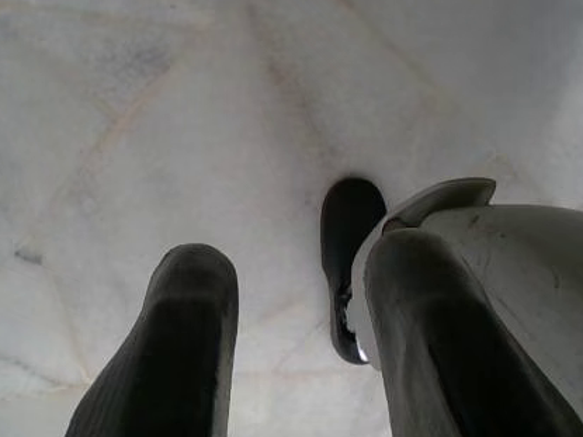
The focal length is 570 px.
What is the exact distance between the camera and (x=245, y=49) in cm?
60.1

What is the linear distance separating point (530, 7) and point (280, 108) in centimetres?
27.5

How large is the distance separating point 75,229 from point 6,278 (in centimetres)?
10.0

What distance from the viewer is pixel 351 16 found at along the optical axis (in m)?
0.599

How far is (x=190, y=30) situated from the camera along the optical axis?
1.964 feet

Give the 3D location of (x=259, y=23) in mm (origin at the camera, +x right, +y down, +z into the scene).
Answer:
(-35, -202, 599)

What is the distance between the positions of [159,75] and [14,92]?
16.0 cm

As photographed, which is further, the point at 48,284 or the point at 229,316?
the point at 48,284

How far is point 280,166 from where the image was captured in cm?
61.0

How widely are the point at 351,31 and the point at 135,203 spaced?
29.0 centimetres

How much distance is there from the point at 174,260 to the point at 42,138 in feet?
1.888

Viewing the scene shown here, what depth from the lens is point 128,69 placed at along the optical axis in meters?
0.602

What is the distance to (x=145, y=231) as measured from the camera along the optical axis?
615 millimetres

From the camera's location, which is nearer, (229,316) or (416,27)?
(229,316)

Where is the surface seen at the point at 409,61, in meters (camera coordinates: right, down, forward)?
(0.120, -0.162, 0.604)

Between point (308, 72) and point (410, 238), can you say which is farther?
point (308, 72)

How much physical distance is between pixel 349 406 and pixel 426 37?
0.405 meters

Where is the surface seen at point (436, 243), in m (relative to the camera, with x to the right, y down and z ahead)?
(0.023, 0.004, 0.094)

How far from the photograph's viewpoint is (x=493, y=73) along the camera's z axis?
607mm

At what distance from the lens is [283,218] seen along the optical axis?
61.4 centimetres

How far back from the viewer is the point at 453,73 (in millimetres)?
606
